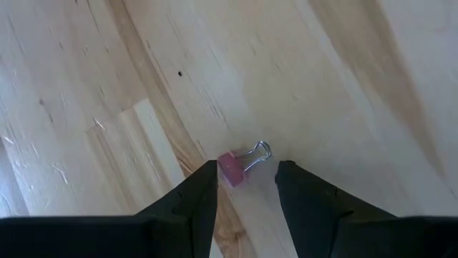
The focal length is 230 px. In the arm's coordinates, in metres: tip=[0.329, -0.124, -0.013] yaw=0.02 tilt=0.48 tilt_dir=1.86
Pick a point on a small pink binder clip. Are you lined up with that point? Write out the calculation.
Small pink binder clip: at (230, 170)
Where the gripper would land: (252, 171)
Offset right in the picture ≈ -0.010 m
Offset up in the picture ≈ 0.001 m
Picture right, in the arm's axes = (cos(yaw), sin(yaw)) = (cos(0.02), sin(0.02)) = (1.000, 0.020)
Picture up, in the arm's axes = (-sin(yaw), cos(yaw)) = (-0.020, 1.000)
Move = offset right · picture right + offset up · picture up = -0.010 · (1.000, 0.020) + 0.001 · (-0.020, 1.000) = (-0.010, 0.001) m
Goal = tip + move = (0.329, -0.124) + (-0.010, 0.001) = (0.319, -0.123) m
Length of the move = √((-0.010)² + 0.001²) = 0.010 m
Lined up (within 0.02 m)? 0.010 < 0.02, so yes
